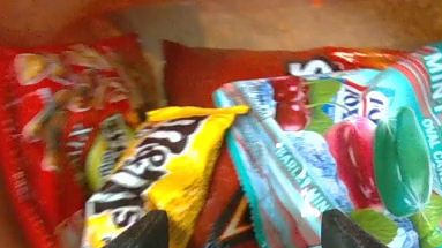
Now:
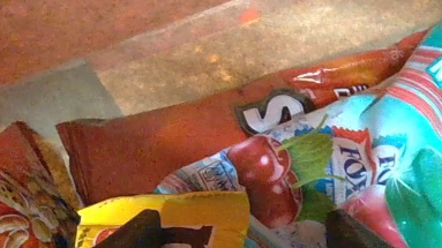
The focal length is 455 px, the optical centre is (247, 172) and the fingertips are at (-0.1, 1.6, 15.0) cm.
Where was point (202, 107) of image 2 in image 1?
[263, 55]
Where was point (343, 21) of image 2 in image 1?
[381, 24]
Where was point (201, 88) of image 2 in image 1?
[267, 44]
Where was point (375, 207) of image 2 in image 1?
[365, 136]
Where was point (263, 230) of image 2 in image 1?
[278, 130]
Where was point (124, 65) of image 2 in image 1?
[220, 13]
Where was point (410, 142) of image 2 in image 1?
[396, 97]
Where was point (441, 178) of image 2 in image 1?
[409, 134]
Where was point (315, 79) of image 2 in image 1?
[348, 57]
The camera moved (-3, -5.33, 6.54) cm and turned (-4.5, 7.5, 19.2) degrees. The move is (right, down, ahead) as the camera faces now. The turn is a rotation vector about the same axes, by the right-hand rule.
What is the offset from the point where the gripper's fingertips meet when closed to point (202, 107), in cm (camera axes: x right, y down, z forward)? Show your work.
Same point in image 1: (263, 55)
Lens distortion: small
Without the rotation = (263, 55) rotated by (4.5, -7.5, -19.2) degrees = (157, 27)
Disparity in y = 27 - 107 = -80 px
Pixels from centre = 27 - 172 = -145 px
Depth = (focal length × move down - pixels from centre × move ahead) / disparity = (455 × (-5.33) - (-145) × 6.54) / (-80) = (-2425.15 - (-948.3)) / (-80) = -1476.85 / (-80) = 18.5 cm
Right of the camera = (x - centre x) × depth / focal length = (202 - 247) × 18.5 / 455 = -1.8 cm
Down from the camera = (y - centre y) × depth / focal length = (107 - 172) × 18.5 / 455 = -2.6 cm
From the fingertips = (right, down, depth) - fingertips = (-1.8, -2.6, 18.5) - (-0.1, 1.6, 15.0) = (-1.7, -4.2, 3.5) cm
Between the fingers? no
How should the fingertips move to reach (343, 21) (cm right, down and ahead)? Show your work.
Same point in image 1: (381, 24)
Lens distortion: small
Without the rotation = (381, 24) rotated by (4.5, -7.5, -19.2) degrees = (261, -39)
Disparity in x = 261 - 343 = -82 px
Pixels from centre = 261 - 247 = 14 px
Depth = (focal length × move right - pixels from centre × move ahead) / disparity = (455 × (-3) - 14 × 6.54) / (-82) = (-1365 - 91.56) / (-82) = -1456.56 / (-82) = 17.8 cm
Right of the camera = (x - centre x) × depth / focal length = (343 - 247) × 17.8 / 455 = 3.8 cm
Down from the camera = (y - centre y) × depth / focal length = (21 - 172) × 17.8 / 455 = -5.9 cm
From the fingertips = (right, down, depth) - fingertips = (3.8, -5.9, 17.8) - (-0.1, 1.6, 15.0) = (3.9, -7.5, 2.8) cm
Between the fingers? no
